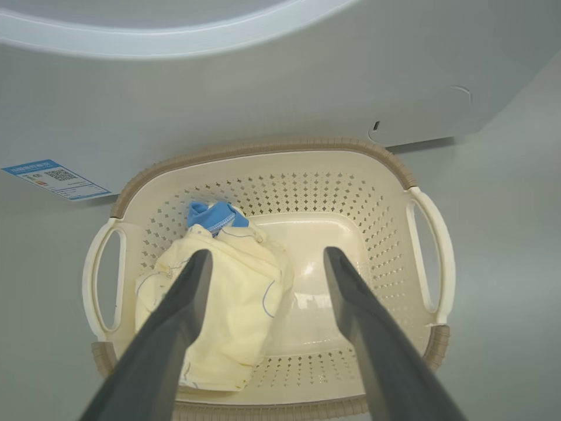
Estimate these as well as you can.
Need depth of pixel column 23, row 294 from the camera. About 390 millimeters
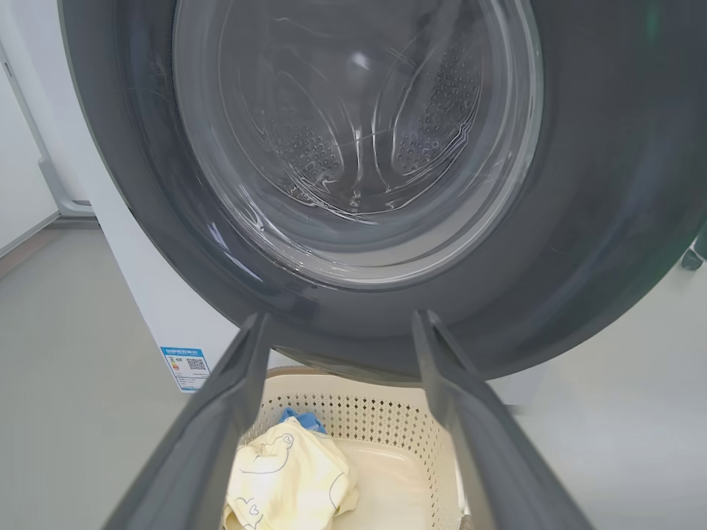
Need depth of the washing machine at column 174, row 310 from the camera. About 474 millimeters
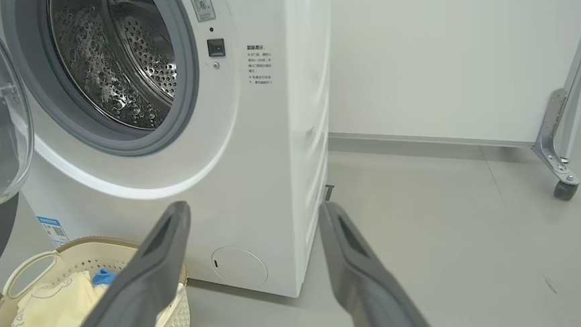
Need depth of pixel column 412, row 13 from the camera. About 925 millimeters
